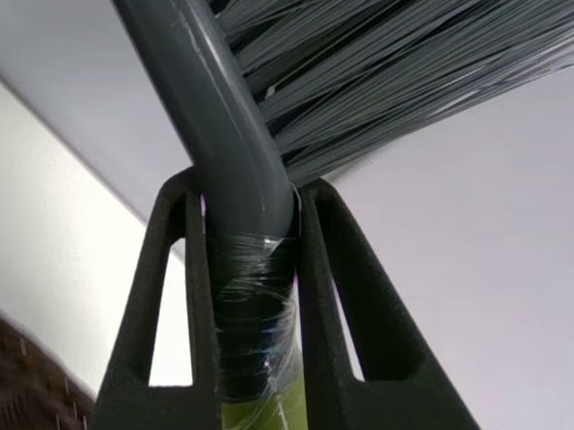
Estimate depth: pixel (201, 227). No need to be exact. 10 centimeters
Quick one: depth of pixel (62, 167)? No need to be exact. 40 centimeters
Camera-wise, the brush located at (232, 131) or pixel (56, 404), which is closer? the brush located at (232, 131)
which is nearer, pixel (102, 60) or pixel (238, 159) pixel (238, 159)
